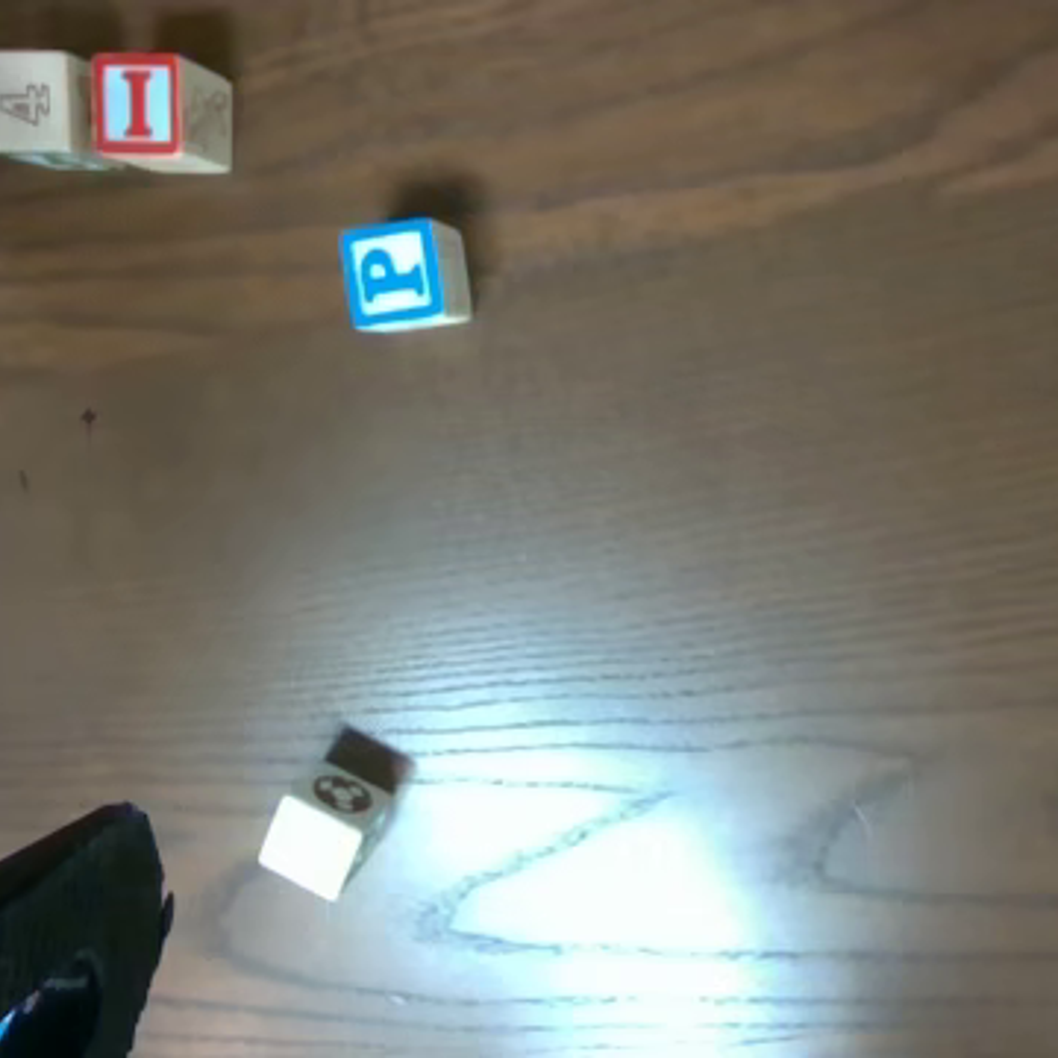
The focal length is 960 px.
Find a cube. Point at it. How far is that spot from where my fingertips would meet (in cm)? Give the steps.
Where the fingertips would meet: at (609, 874), depth ≈ 9.5 cm
Cube: at (407, 274), depth ≈ 28.6 cm
Forward = object depth − fingertip depth = 28.6 − 9.5 = 19.1 cm
Right of the fingertips ≈ -6.1 cm
Down from the fingertips ≈ -11.0 cm
Straight-line distance = √(forward² + right² + down²) = √(19.1² + (-6.1)² + (-11.0)²) = 22.9 cm
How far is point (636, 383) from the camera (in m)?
0.312
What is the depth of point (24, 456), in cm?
35.3
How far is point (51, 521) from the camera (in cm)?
35.5
